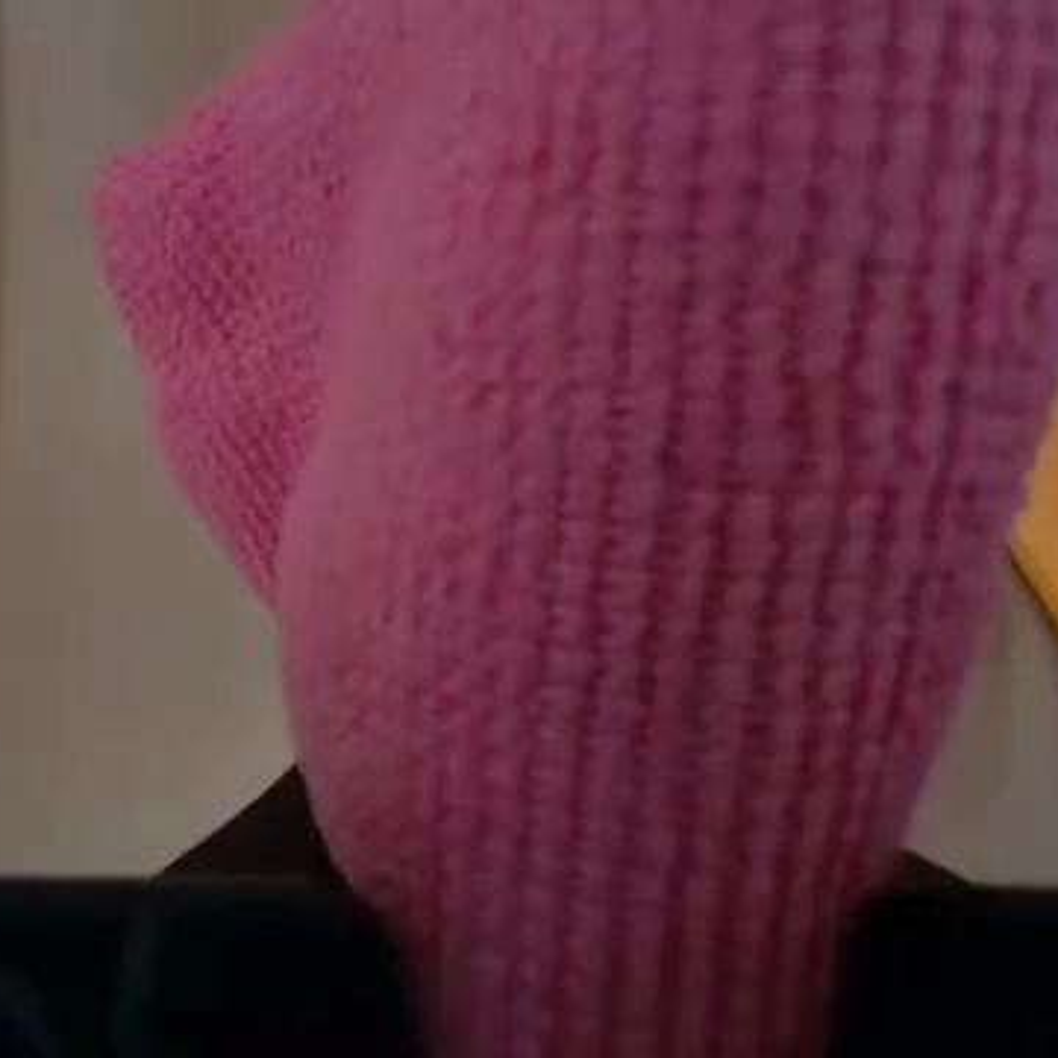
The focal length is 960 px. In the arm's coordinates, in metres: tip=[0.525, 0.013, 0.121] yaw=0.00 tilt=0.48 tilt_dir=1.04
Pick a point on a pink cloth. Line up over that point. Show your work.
Pink cloth: at (595, 274)
Going straight down, the gripper lands at: (518, 703)
Gap right in the picture ≈ -0.015 m (measured in the arm's xy plane; from this camera angle, the point appears right of the landing spot)
Gap up in the picture ≈ 0.030 m
Picture right, in the arm's axes = (cos(yaw), sin(yaw)) = (cos(0.00), sin(0.00)) = (1.000, 0.000)
Picture up, in the arm's axes = (-sin(yaw), cos(yaw)) = (0.000, 1.000)
Move = gap right × picture right + gap up × picture up = -0.015 × (1.000, 0.000) + 0.030 × (0.000, 1.000) = (-0.015, 0.030) m
New position = tip + move = (0.525, 0.013) + (-0.015, 0.030) = (0.510, 0.043) m
Length of the move = √((-0.015)² + 0.030²) = 0.034 m
Lined up before the move (within 0.02 m)? 0.034 ≥ 0.02, so no
